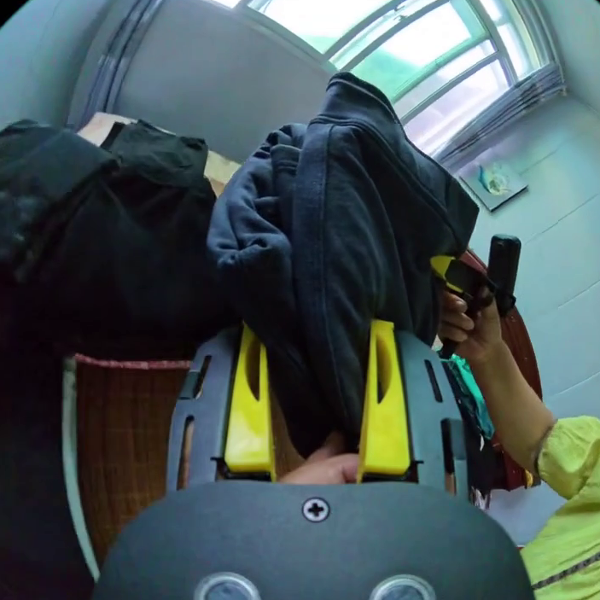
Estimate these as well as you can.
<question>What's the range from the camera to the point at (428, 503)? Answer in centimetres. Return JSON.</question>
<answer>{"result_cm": 3.9}</answer>
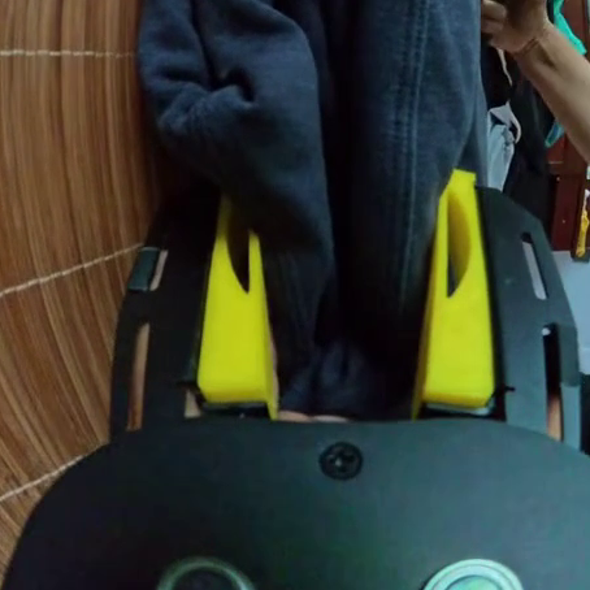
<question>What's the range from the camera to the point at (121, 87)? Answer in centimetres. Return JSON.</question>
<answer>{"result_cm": 16.2}</answer>
